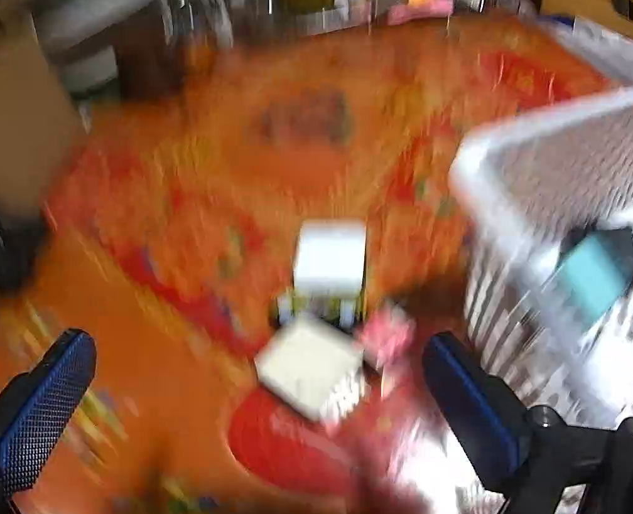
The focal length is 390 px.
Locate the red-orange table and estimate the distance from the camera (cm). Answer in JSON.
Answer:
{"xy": [156, 213], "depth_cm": 38.9}

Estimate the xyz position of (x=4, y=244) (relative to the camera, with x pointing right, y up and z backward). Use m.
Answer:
(-0.345, 0.007, -0.326)

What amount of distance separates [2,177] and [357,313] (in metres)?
0.473

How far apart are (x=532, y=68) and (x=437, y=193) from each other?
31.8 cm

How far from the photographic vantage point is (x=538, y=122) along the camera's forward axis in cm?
20.1

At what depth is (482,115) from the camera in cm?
40.5

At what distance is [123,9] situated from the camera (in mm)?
494

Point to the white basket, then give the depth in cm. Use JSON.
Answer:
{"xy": [576, 120], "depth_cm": 20.1}

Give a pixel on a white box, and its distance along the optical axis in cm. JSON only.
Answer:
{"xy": [328, 258], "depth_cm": 27.8}

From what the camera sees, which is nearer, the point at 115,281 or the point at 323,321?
the point at 323,321

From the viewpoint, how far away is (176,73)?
1.750ft

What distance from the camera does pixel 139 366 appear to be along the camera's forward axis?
286 millimetres

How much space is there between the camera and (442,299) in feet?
0.941

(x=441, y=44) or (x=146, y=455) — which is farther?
(x=441, y=44)

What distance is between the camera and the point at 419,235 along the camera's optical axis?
1.064 feet

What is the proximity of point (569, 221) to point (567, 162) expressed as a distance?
61 mm

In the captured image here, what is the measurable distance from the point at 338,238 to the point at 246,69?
40.7 centimetres

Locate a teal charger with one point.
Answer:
[595,267]

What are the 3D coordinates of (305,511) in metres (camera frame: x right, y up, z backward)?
(-0.001, -0.166, -0.211)

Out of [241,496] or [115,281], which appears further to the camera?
[115,281]

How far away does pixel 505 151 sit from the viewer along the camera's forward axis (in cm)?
20.0

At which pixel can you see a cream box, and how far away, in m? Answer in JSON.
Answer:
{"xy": [311, 373], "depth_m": 0.236}
